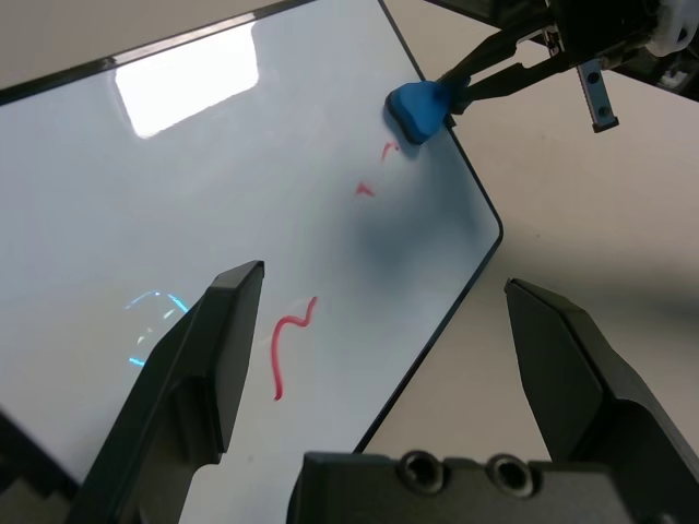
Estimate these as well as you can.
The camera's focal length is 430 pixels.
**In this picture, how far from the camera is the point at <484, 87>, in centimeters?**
29.1 centimeters

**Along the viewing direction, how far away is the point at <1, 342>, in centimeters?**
15.8 centimeters

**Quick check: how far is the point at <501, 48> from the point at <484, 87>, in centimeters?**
2.6 centimeters

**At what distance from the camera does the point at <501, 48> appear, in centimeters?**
27.3 centimeters

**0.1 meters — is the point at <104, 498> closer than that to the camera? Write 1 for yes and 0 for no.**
1

